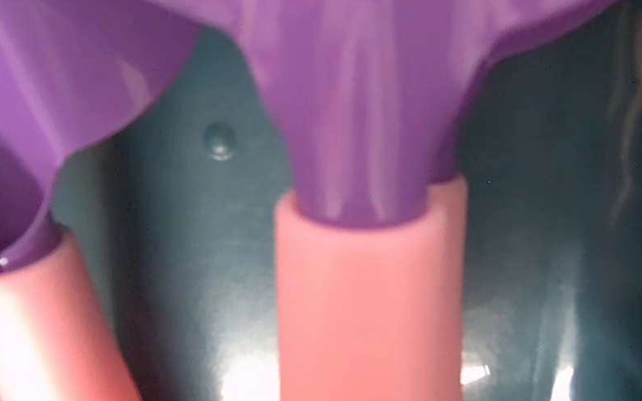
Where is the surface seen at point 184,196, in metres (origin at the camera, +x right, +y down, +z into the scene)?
(-0.024, 0.000, 0.101)

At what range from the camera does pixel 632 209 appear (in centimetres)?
9.0

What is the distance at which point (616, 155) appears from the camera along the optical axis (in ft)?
0.290

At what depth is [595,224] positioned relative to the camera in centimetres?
9.3

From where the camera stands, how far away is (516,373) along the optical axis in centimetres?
10.5

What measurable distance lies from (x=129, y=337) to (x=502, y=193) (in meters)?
0.079

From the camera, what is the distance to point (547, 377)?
104mm

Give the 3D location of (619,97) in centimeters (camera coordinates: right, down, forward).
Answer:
(4.7, -1.5, 8.5)

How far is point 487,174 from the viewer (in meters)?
0.092

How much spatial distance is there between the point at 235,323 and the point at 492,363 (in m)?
0.051

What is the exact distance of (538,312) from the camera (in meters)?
0.100

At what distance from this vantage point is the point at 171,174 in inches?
3.94

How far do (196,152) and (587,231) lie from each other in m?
0.069

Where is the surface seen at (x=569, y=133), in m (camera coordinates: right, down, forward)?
(0.041, -0.010, 0.088)

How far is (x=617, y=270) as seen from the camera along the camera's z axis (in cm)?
9.4
